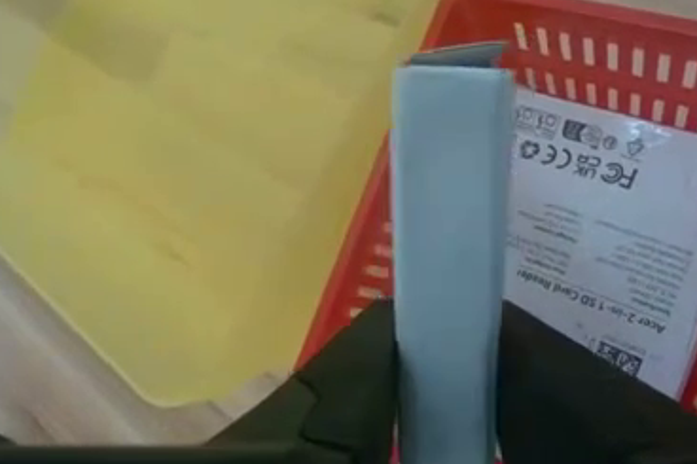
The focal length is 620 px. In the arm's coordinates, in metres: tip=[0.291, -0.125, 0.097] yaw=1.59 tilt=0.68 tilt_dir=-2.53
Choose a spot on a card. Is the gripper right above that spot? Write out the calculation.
Card: pixel (451, 277)
Spot straight below the gripper: (443, 322)
Offset right in the image ≈ 0.009 m
Offset up in the image ≈ 0.006 m
Image right, in the arm's axes = (cos(yaw), sin(yaw)) = (cos(1.59), sin(1.59)) = (-0.019, 1.000)
Image up, in the arm's axes = (-sin(yaw), cos(yaw)) = (-1.000, -0.019)
Move = offset right * image right + offset up * image up = 0.009 * (-0.019, 1.000) + 0.006 * (-1.000, -0.019) = (-0.006, 0.009) m
Goal = tip + move = (0.291, -0.125) + (-0.006, 0.009) = (0.285, -0.116) m
Length of the move = sqrt((-0.006)^2 + 0.009^2) = 0.011 m
Lined up (within 0.02 m)? 0.011 < 0.02, so yes
